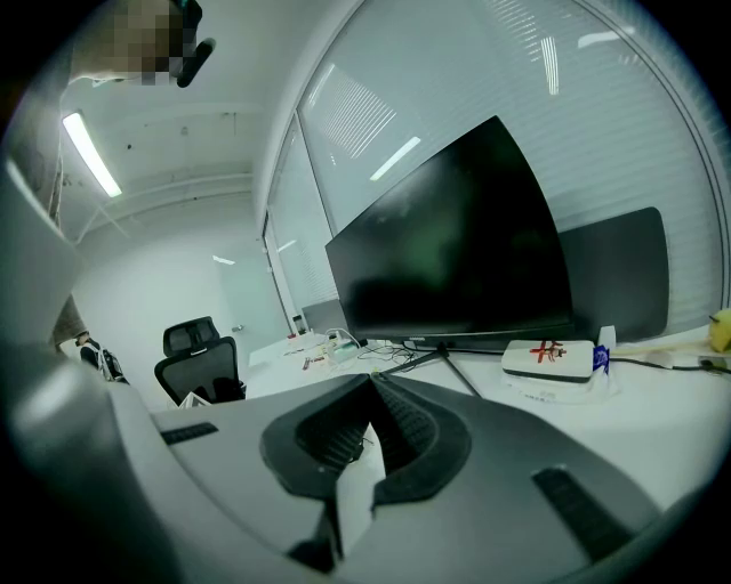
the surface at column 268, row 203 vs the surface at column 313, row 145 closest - The surface at column 313, row 145.
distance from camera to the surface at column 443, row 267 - 0.32 m.
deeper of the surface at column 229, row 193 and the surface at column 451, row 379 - The surface at column 229, row 193.
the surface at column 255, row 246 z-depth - 2.58 m.
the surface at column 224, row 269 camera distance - 2.31 m.
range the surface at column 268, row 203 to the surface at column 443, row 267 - 2.27 m.
